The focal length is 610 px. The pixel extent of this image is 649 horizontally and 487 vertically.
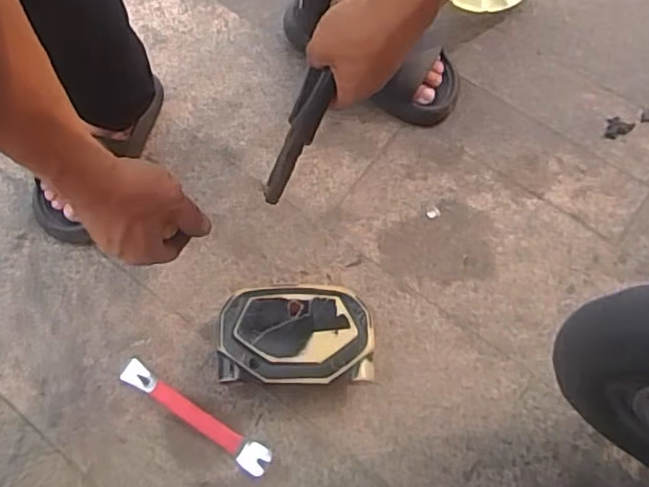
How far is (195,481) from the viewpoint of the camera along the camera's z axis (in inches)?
25.60

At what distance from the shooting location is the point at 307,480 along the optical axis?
66.7cm

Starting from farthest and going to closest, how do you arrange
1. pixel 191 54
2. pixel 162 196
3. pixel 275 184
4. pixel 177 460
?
1. pixel 191 54
2. pixel 177 460
3. pixel 275 184
4. pixel 162 196

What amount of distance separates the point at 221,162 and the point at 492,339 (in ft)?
1.300

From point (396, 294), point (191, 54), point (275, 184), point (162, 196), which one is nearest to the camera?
point (162, 196)

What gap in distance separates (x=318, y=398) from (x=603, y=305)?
319 mm

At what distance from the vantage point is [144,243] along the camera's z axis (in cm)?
42.7

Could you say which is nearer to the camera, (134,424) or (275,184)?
(275,184)

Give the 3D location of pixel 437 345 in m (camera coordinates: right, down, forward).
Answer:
(0.128, 0.117, 0.734)

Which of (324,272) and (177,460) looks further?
(324,272)

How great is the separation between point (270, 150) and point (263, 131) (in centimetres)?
3.0

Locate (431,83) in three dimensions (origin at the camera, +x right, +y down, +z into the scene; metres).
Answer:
(0.137, -0.212, 0.819)

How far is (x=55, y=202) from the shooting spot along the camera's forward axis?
0.720 meters

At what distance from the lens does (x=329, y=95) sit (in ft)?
1.615

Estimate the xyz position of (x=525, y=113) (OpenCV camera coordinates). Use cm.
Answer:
(26.4, -17.5, 85.1)

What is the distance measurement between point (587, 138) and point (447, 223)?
229 mm

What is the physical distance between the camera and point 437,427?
0.701m

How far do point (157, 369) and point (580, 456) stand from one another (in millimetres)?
471

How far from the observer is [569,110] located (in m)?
0.857

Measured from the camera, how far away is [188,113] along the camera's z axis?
2.659 ft

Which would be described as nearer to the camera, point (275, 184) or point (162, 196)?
point (162, 196)

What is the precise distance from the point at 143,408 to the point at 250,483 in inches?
5.64

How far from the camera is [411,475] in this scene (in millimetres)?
680
